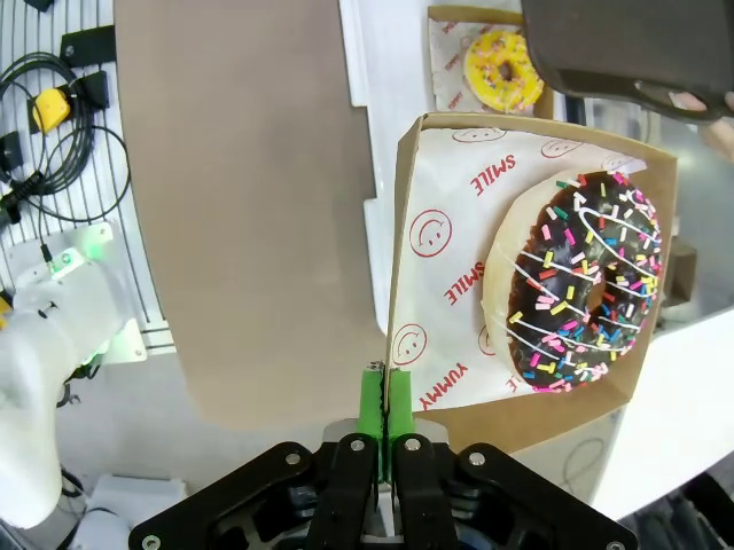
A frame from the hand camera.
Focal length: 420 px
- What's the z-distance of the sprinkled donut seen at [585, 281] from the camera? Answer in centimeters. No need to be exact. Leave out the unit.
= 14
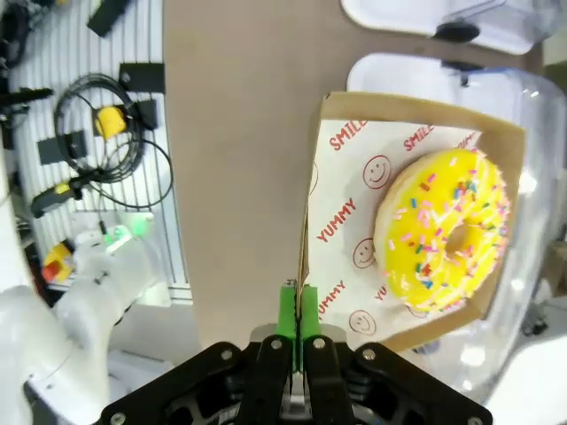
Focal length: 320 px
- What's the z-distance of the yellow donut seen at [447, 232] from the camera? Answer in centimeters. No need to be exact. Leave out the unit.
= 14
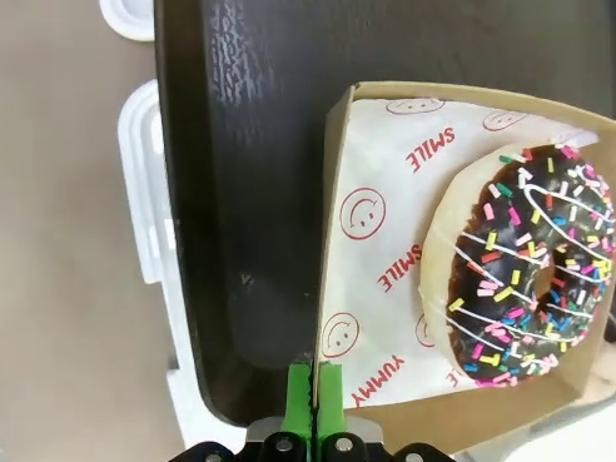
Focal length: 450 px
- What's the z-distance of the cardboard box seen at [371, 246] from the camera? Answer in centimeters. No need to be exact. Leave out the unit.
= 15
